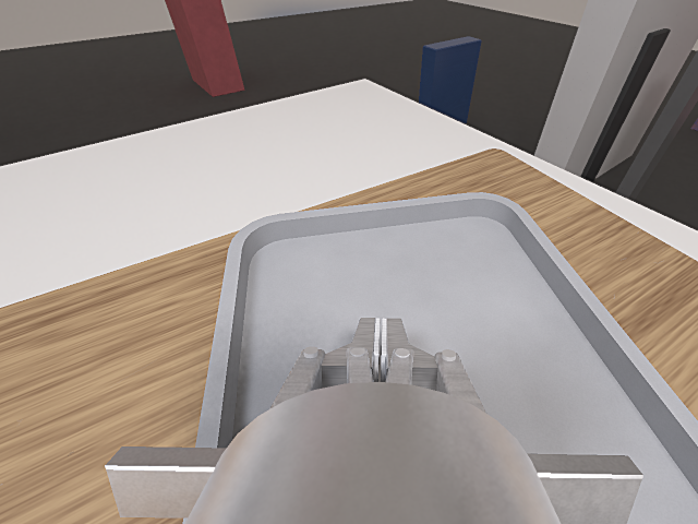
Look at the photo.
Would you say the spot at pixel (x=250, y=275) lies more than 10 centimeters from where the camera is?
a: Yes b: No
a
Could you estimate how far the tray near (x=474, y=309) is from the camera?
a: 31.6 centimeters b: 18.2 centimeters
b
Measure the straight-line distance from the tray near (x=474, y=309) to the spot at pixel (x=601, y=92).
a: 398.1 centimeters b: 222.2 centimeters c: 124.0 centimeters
c
